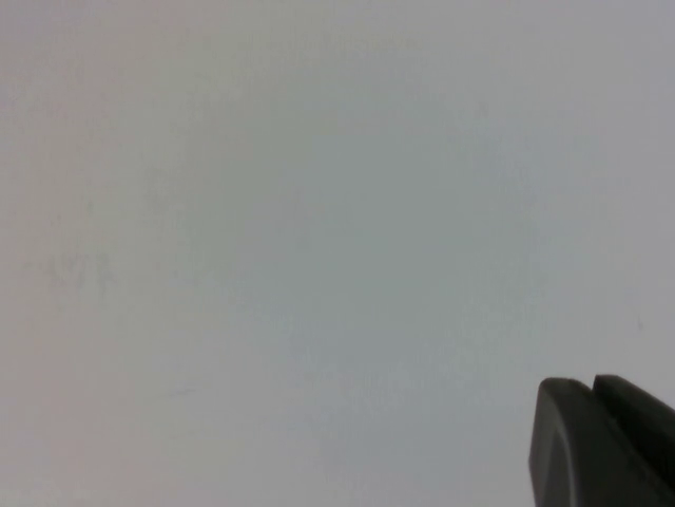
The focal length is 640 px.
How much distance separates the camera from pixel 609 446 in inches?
3.60

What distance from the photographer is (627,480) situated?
8.5 cm
